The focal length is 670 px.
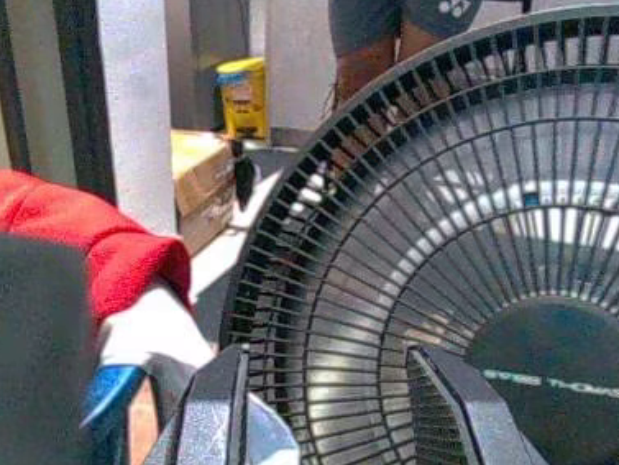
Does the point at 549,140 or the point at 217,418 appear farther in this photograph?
the point at 549,140

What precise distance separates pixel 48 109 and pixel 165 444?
105.4 cm

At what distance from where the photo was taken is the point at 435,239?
32.9cm

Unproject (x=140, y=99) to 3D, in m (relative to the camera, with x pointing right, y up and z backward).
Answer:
(-0.304, 0.238, -1.185)

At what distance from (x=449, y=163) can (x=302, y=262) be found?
8.7 centimetres

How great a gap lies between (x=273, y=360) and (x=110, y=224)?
4.32 inches

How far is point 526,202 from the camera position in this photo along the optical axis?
31.4 cm

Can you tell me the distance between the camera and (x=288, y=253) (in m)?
0.343

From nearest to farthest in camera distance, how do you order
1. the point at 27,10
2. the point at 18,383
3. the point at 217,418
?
the point at 217,418 < the point at 18,383 < the point at 27,10

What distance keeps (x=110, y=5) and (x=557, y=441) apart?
3.299 ft

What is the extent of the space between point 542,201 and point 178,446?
0.266 meters

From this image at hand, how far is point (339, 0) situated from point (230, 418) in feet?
4.188

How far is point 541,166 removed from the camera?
0.313 m

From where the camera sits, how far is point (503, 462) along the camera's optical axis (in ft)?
0.260

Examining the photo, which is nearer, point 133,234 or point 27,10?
point 133,234

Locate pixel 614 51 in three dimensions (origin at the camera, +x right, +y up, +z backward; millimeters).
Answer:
(132, 78, -304)

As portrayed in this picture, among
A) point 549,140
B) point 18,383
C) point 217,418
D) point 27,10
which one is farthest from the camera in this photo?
point 27,10

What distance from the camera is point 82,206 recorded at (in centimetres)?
34.7

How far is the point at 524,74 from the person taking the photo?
0.317m

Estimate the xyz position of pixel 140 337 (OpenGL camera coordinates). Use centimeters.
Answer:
(-7.5, -4.6, -28.5)

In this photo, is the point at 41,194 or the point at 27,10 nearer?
the point at 41,194

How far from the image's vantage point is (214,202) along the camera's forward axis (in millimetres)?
1531

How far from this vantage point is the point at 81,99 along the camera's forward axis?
106.5cm
